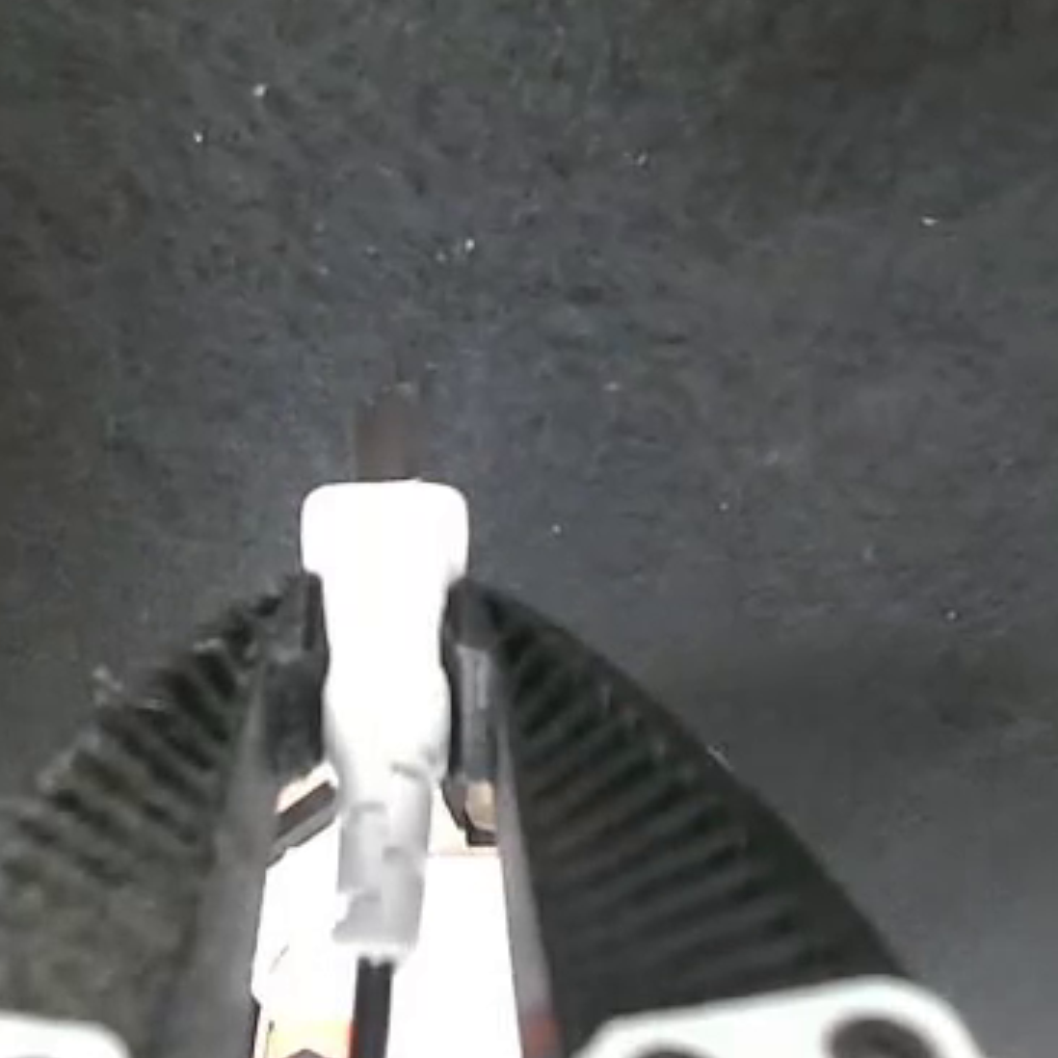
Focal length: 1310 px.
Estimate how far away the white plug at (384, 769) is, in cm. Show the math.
True size ≈ 4.4 cm
Opposite edges: (384, 484), (384, 958)
Size in the image = 958 - 484 = 474 px
Depth = focal length * true size / size in the image = 1310 * 4.4 / 474 = 12.2 cm
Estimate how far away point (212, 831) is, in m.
0.095
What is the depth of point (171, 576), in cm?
21.6
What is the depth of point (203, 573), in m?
0.215
